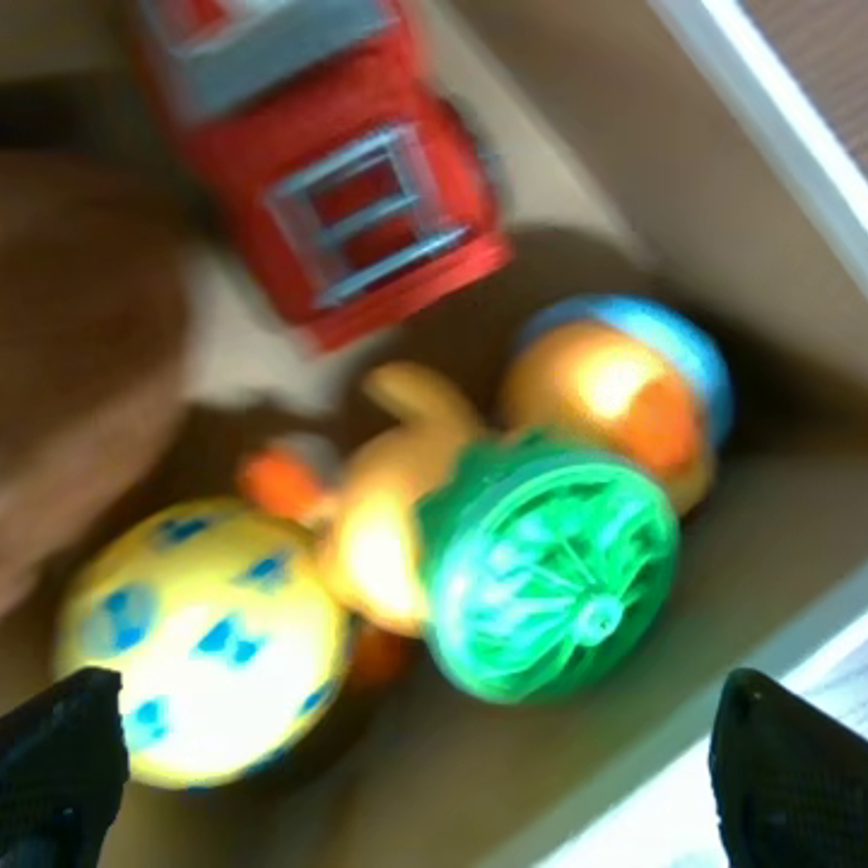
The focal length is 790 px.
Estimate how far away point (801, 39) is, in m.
0.209
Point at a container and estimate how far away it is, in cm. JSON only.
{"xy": [693, 201], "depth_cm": 16.2}
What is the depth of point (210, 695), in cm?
17.0
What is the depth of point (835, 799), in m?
0.069
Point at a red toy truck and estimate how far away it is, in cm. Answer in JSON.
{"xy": [329, 145], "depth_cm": 15.6}
